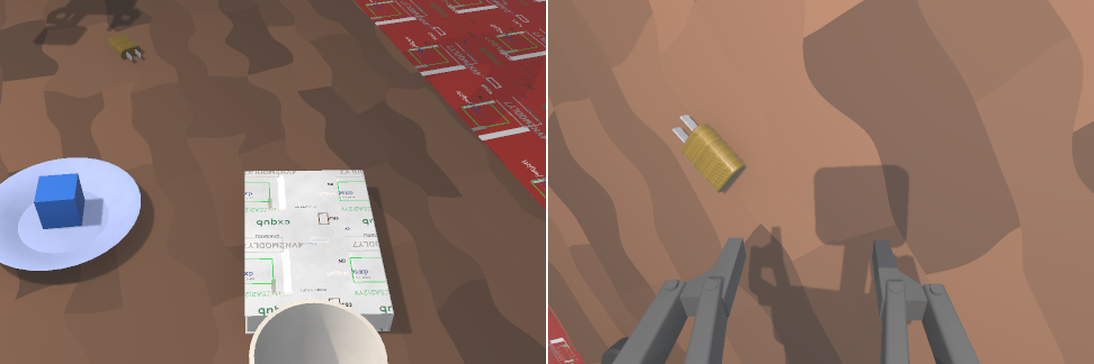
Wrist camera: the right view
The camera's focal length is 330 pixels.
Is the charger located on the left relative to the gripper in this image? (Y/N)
Y
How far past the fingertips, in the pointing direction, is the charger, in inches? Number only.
3.3
